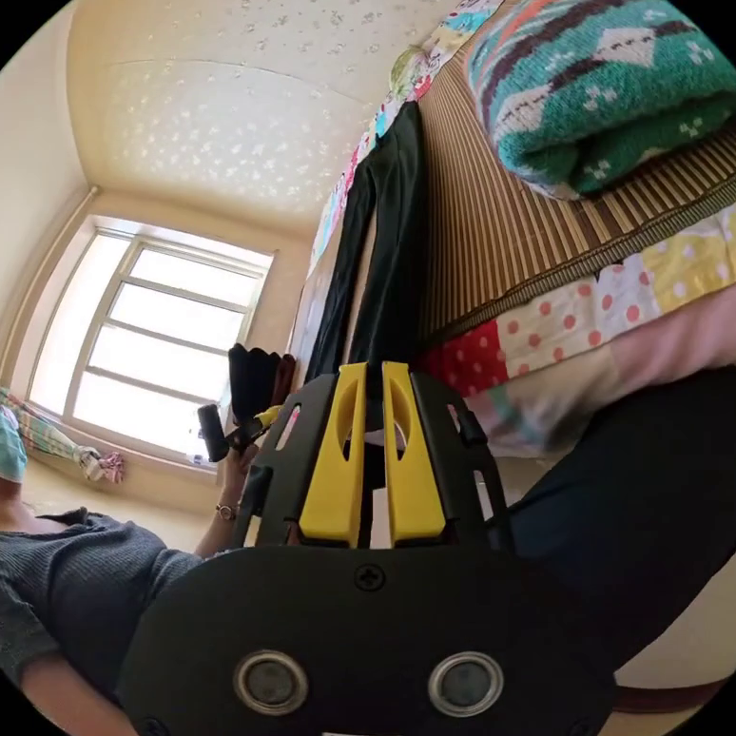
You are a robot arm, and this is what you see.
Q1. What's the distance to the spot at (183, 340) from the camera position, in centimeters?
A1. 183.6 cm.

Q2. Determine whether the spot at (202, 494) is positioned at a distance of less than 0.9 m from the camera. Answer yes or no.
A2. No.

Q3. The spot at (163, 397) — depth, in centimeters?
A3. Maybe 168.5 cm.

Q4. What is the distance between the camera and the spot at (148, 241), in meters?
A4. Close to 1.764 m.

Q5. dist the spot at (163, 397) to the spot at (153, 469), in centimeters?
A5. Best guess: 55.5 cm.

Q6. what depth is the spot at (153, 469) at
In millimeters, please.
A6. The depth is 1438 mm.

